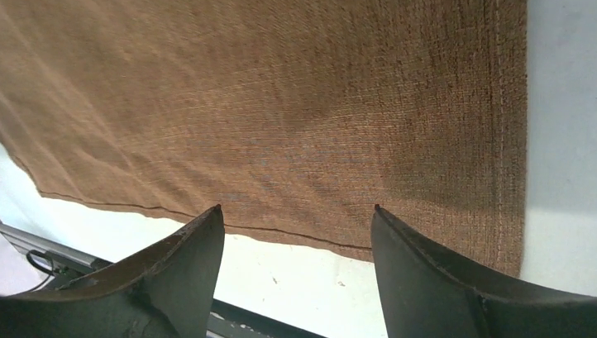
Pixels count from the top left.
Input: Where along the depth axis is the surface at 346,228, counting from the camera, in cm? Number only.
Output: 18.1
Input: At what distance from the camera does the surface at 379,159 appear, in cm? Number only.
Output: 14.7
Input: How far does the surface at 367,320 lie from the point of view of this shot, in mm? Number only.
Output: 225
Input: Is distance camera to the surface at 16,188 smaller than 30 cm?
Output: No
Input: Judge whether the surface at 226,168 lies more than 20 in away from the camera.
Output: No
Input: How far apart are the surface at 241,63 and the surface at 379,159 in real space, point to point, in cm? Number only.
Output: 7.2
